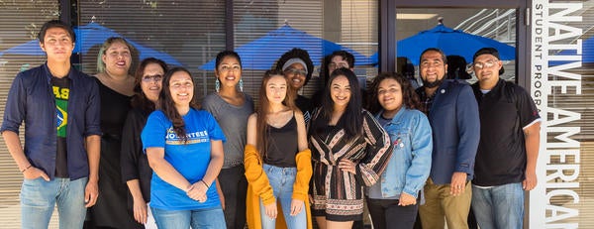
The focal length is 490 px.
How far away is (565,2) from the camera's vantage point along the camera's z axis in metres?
4.42

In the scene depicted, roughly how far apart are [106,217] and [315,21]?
237cm

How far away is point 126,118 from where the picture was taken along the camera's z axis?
315 centimetres

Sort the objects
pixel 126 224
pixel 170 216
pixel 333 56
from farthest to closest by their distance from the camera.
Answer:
pixel 333 56 → pixel 126 224 → pixel 170 216

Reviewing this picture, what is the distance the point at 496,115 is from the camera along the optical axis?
3.55 m

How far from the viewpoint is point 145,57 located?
4238 mm

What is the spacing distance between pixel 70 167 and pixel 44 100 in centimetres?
42

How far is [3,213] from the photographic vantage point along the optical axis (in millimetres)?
4137

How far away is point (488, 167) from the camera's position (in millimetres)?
3549

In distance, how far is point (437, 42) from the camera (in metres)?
6.69

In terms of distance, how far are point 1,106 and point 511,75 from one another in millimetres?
4558

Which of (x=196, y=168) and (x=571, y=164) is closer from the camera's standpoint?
(x=196, y=168)

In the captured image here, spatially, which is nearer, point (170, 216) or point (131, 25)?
point (170, 216)

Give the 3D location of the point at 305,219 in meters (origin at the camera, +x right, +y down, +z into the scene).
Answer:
(0.05, 0.68, 3.17)

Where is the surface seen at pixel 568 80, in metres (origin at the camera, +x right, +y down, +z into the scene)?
(2.47, -0.31, 4.45)

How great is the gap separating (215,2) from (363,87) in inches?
59.2

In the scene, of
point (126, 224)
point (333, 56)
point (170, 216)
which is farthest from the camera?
point (333, 56)

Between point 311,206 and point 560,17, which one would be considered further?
point 560,17

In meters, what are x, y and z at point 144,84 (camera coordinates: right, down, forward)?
(-0.97, -0.19, 3.10)

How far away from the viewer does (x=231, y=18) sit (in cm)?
427

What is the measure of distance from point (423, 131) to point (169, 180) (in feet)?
5.36

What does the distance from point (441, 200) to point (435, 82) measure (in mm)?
868

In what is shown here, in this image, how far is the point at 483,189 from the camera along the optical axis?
361cm
